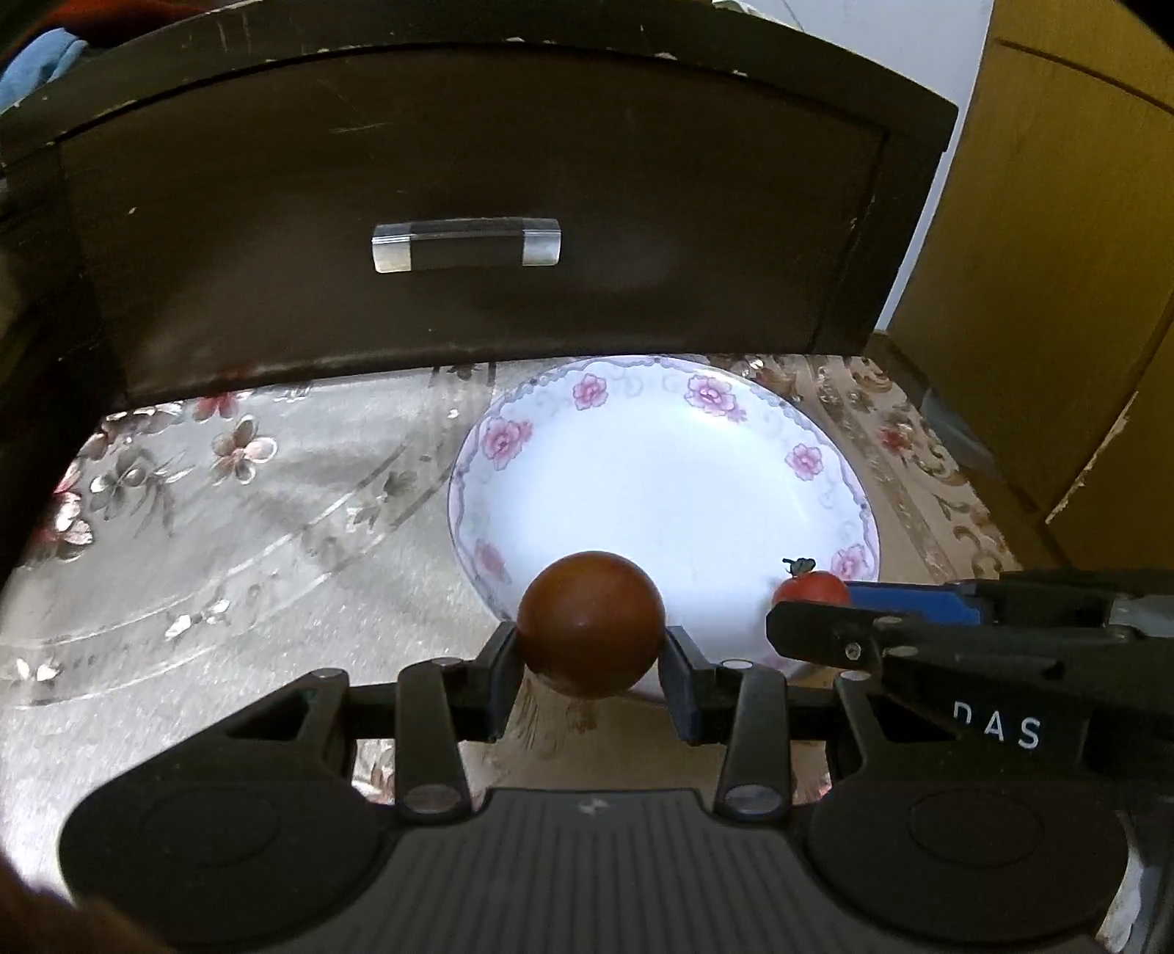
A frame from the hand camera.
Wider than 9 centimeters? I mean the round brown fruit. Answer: nope
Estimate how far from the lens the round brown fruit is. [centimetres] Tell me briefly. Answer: About 12.9 centimeters from the camera.
